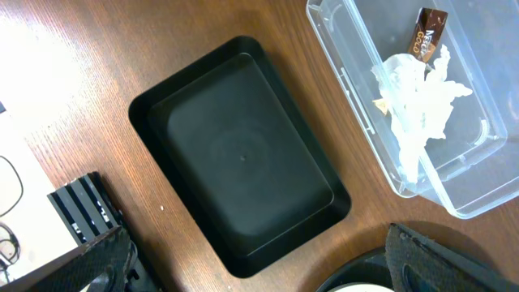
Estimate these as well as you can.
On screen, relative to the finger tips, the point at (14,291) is lower.
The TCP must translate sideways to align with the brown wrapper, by 23.3 cm right.
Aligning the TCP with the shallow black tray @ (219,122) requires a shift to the left.
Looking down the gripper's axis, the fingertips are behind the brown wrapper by 32.4 cm.
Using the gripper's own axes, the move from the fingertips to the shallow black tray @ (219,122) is 5.6 cm left, 5.8 cm down and 26.9 cm forward.
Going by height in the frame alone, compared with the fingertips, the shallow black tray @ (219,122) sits higher.
